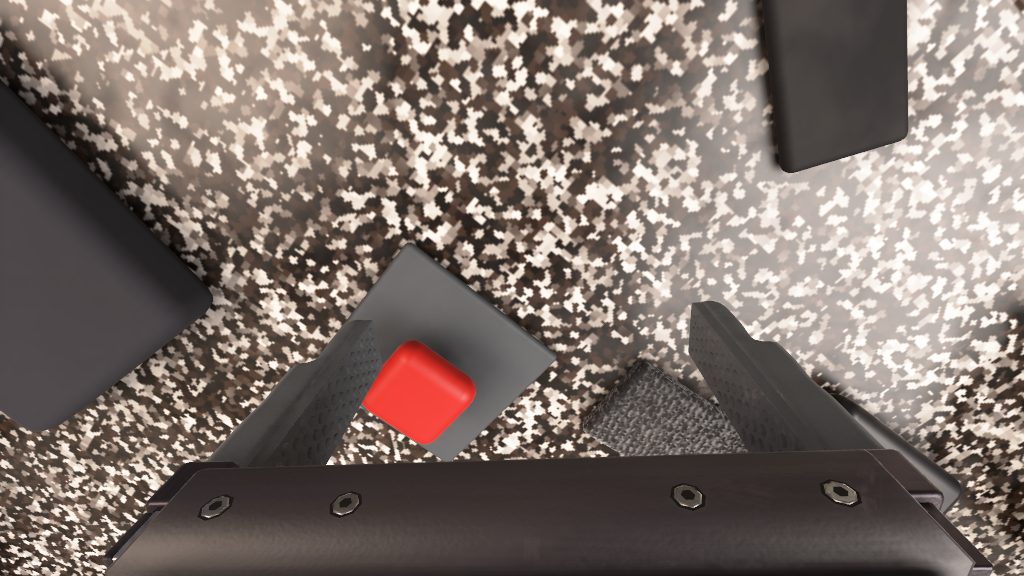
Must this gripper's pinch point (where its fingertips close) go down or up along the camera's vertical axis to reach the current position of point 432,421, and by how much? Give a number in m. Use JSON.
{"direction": "down", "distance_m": 0.048}

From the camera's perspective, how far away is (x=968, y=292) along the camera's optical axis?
0.225 meters

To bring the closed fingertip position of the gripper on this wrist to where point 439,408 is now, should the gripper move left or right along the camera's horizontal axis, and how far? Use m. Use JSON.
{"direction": "left", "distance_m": 0.041}

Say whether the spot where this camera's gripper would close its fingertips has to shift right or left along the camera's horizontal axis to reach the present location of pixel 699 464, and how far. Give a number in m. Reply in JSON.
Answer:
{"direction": "right", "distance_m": 0.023}

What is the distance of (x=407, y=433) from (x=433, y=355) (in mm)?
43

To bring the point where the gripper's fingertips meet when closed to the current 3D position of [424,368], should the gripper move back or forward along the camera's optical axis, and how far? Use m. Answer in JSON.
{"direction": "forward", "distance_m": 0.048}

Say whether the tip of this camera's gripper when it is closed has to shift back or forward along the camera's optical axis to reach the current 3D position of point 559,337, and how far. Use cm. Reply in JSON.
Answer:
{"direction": "forward", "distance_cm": 8.2}

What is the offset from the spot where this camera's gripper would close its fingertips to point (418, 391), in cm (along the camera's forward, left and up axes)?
(5.1, 5.0, -3.2)

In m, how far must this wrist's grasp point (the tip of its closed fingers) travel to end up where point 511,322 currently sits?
0.075

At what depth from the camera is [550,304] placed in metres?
0.238

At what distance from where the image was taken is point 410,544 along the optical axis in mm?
61

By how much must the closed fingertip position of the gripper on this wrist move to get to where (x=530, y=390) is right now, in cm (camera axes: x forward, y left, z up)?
(9.6, -0.4, -4.1)

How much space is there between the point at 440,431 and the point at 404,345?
0.048 meters

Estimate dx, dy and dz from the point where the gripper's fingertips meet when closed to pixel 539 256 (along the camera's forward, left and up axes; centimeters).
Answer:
(6.5, -0.7, 3.3)

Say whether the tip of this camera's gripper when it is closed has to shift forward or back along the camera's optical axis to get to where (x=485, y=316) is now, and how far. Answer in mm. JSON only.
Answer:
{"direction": "forward", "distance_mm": 73}

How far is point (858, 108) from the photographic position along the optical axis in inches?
7.36

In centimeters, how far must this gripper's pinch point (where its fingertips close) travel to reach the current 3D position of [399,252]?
9.6

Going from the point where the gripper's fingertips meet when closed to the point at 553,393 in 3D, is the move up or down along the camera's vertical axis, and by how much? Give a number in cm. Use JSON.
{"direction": "down", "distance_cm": 4.3}

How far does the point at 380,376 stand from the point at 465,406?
0.141 feet

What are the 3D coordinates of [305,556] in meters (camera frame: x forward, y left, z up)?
(0.061, 0.028, -0.036)
